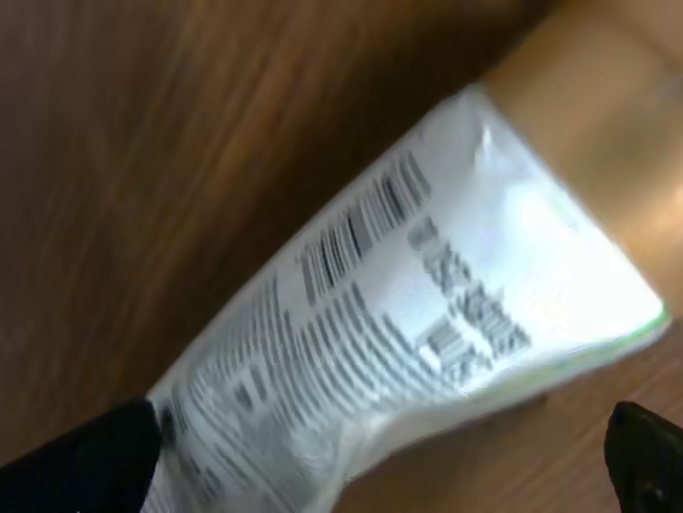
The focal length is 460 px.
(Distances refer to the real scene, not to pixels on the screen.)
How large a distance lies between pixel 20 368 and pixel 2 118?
7.8 cm

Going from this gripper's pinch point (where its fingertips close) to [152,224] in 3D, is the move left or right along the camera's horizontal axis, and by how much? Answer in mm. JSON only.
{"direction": "left", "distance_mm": 58}

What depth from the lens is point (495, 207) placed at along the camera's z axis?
66 mm

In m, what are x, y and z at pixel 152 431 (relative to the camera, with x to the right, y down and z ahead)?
(-0.038, 0.035, 0.097)

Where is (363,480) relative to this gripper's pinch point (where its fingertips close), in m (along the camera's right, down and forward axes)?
(-0.002, 0.031, 0.039)

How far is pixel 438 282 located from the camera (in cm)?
7.0

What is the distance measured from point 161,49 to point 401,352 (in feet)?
0.298

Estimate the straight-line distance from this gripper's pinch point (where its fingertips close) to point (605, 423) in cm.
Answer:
6.0

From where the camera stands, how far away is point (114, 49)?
11.5 cm

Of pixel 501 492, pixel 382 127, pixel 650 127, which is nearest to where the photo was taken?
pixel 650 127

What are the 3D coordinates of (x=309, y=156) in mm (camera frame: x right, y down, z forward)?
(-7, -24, 109)

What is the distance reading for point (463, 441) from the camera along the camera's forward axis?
0.399 ft

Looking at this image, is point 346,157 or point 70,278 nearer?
point 346,157

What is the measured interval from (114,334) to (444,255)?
111 millimetres

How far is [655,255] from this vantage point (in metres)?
0.064

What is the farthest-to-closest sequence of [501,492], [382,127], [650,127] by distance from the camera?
[501,492] → [382,127] → [650,127]

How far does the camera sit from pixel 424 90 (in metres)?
0.098

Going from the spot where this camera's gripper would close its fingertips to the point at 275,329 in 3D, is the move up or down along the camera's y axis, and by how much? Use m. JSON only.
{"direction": "up", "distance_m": 0.022}

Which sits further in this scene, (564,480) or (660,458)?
(564,480)

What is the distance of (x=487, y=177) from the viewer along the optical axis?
6.6 cm

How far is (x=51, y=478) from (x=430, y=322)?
0.059 meters

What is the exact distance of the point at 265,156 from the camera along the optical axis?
112mm

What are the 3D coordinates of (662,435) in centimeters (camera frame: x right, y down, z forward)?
(5.4, 3.0, 7.3)

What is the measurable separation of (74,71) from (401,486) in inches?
5.50

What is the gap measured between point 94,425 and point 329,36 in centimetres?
8.8

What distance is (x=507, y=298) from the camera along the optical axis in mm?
68

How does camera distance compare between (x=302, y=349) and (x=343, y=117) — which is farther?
(x=343, y=117)
